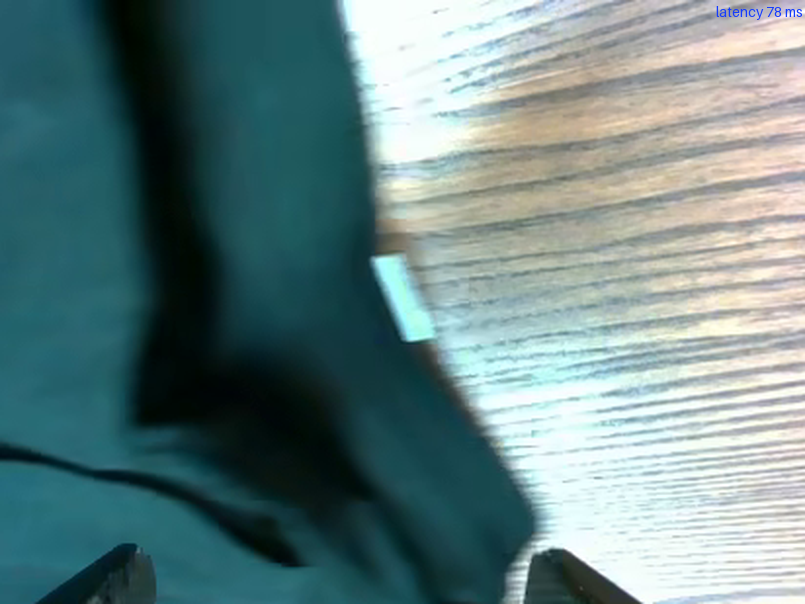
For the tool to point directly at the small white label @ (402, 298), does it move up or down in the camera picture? up
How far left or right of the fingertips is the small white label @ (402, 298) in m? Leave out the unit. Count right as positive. 0.017
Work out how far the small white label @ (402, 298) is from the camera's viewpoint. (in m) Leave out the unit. 0.171
